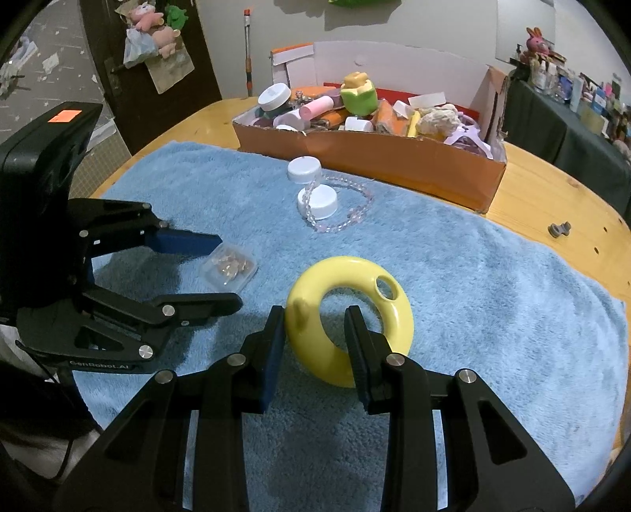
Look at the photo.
Q: How far from point column 346, row 295 is point column 144, row 217? Answer in mm. A rough figure will do.
A: 153
Q: Range to point column 144, row 217? Answer in mm. A rough figure will do.
A: 147
Q: When you look at this picture and think about how far things are from the camera, which would you say is nearer, point column 271, row 298 or point column 441, row 95?
A: point column 271, row 298
Q: What's the depth to point column 125, row 211? Answer in mm. A rough figure will do.
A: 137
Q: I want to know how far point column 512, row 340 is from the camera. Answer in mm. A rough figure will do.
A: 104
Q: Is point column 346, row 295 further back in the scene than point column 335, row 194? Return a boolean.
A: false
